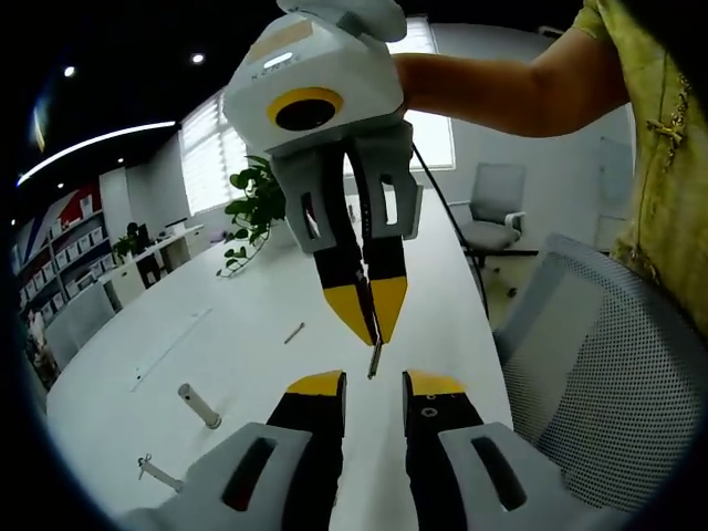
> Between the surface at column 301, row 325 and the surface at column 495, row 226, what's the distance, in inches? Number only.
61.4
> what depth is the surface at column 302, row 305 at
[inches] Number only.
16.6
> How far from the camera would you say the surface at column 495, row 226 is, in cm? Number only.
148.5
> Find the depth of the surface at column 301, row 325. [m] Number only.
0.365
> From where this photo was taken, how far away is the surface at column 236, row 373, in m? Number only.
0.271
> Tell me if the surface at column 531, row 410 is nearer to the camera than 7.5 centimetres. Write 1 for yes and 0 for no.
0
